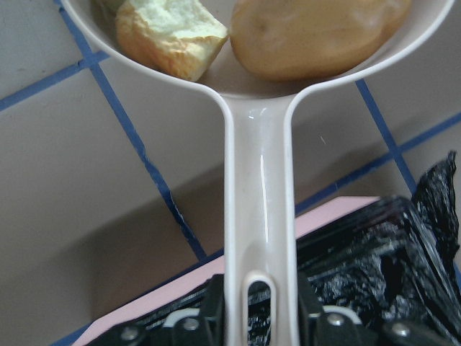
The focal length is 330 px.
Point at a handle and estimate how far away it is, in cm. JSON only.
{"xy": [260, 248], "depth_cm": 14.4}
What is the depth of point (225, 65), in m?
0.207
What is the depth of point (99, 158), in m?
0.348
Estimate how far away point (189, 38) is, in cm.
18.3
